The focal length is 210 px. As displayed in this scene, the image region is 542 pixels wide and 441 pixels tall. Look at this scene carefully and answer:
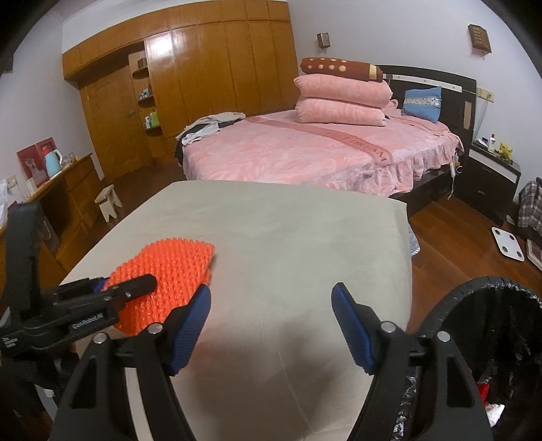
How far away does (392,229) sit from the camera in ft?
0.914

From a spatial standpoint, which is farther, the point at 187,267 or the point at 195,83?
the point at 195,83

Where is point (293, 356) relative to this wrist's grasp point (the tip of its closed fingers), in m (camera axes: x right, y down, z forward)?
(0.019, 0.076, 0.035)

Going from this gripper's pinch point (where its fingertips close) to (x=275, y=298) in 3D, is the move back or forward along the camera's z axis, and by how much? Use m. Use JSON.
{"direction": "forward", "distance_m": 0.090}

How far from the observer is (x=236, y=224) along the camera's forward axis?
33.9 cm

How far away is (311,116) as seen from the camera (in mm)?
1164

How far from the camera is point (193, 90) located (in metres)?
2.305

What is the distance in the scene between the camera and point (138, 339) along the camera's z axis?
61mm

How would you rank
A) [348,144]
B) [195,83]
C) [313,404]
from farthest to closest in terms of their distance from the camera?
[195,83] → [348,144] → [313,404]

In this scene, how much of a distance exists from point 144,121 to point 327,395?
11.330ft

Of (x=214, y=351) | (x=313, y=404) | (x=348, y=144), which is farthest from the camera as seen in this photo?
(x=348, y=144)

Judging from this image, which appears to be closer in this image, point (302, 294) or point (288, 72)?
point (302, 294)

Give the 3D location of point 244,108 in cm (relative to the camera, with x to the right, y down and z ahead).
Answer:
(-41.2, -189.5, 280.0)

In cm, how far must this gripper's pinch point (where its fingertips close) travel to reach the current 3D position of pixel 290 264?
12.8

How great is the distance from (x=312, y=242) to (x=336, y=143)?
702mm

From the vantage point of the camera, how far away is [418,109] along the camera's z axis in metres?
1.185

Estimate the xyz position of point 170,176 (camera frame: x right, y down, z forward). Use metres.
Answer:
(-1.220, -0.669, 2.260)

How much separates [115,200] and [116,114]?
1907 mm

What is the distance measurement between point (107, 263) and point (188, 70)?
9.990 feet

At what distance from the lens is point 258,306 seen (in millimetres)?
213

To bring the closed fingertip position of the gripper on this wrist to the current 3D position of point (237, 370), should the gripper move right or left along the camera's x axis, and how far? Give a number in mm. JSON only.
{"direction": "left", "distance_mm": 32}

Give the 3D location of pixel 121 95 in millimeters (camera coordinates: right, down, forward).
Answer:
(-2383, -2172, 2129)

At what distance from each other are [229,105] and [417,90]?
2.516 meters

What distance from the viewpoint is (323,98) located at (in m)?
1.100

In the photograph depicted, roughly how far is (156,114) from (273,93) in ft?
6.094

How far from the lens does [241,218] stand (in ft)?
1.145
